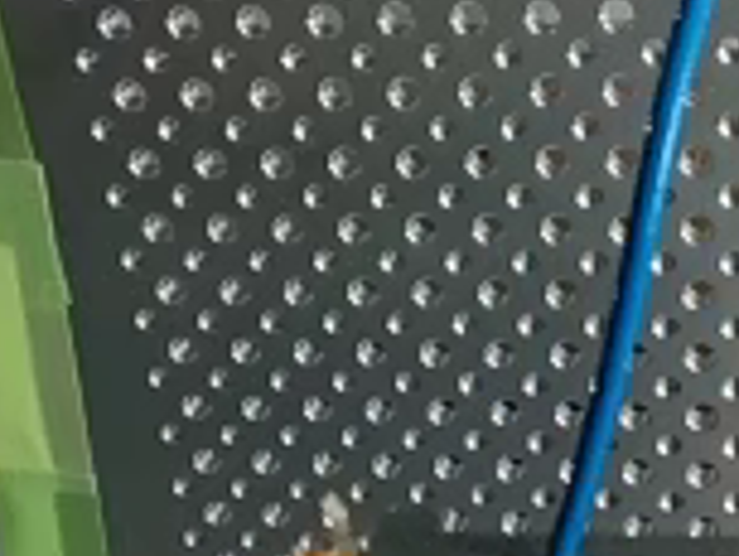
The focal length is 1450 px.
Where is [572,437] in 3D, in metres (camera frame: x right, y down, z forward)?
(0.061, 0.048, 0.438)

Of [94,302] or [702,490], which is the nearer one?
[702,490]

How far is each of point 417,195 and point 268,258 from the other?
0.053 m

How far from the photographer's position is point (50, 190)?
452 mm

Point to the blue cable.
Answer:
(649, 190)

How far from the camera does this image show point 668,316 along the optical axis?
413 millimetres

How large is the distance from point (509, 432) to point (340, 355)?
57 millimetres

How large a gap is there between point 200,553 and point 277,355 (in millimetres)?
84

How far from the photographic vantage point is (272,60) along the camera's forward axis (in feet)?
1.364

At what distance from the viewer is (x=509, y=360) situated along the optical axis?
43.4cm

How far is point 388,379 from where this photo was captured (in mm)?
447

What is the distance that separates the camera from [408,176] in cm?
41.9

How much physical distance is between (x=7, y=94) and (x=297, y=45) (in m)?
0.089

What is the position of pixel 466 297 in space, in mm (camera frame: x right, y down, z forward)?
(28, 6, 429)

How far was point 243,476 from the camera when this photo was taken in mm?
477

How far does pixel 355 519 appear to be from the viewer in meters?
0.472

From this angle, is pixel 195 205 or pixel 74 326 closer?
pixel 195 205

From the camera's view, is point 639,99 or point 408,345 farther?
point 408,345
